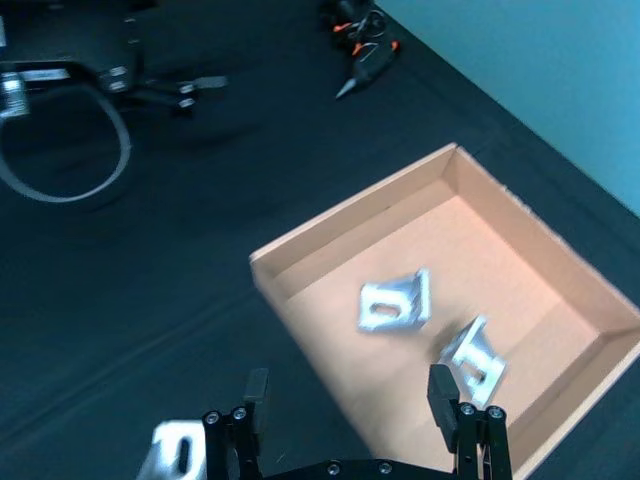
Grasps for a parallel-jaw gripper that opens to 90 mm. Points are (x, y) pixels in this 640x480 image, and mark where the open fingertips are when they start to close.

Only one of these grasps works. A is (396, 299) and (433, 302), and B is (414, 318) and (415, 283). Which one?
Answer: A

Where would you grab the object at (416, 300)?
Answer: [[407, 264], [413, 344]]

